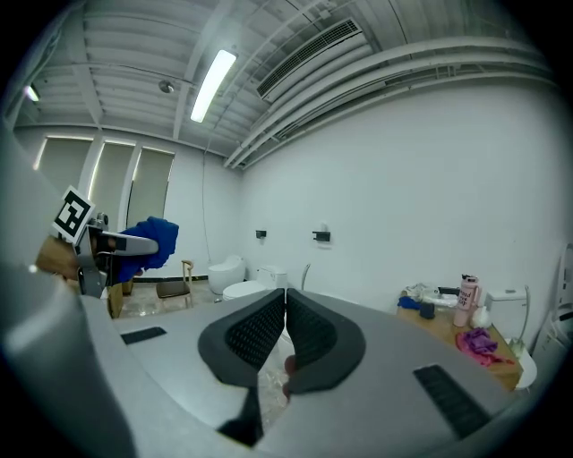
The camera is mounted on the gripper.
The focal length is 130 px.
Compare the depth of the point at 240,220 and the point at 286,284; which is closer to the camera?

the point at 286,284

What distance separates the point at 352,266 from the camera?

1.10m

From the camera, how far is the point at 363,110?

1.00m

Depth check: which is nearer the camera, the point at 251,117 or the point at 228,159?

the point at 251,117

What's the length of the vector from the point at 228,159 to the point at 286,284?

2.40m

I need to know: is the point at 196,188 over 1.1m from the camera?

yep

